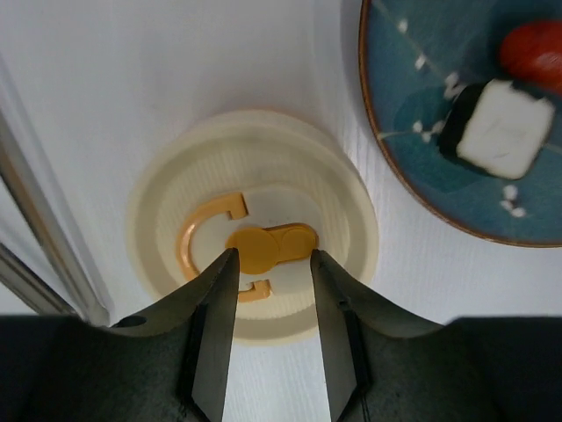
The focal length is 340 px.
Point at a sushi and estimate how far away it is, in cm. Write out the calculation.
Location: (496, 129)
Opposite edges: (452, 108), (541, 146)
Size in the image = sqrt((541 - 452)**2 + (146 - 108)**2) = 97 px
Physical size ~ 4.5 cm
Depth = focal length * physical size / size in the image = 340 * 4.5 / 97 = 15.8 cm
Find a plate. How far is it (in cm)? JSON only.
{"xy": [420, 46], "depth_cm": 16.5}
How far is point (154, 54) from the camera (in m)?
0.185
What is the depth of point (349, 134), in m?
0.198
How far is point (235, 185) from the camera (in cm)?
15.1
